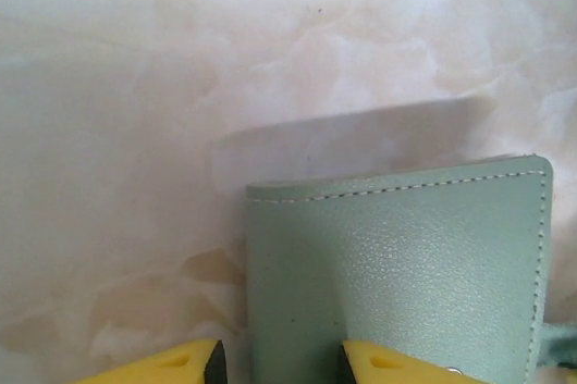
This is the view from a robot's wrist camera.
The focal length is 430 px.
**Question:** In this image, is the green cover at (425, 263) less than 15 millimeters from the tips of the fingers?
**Answer:** no

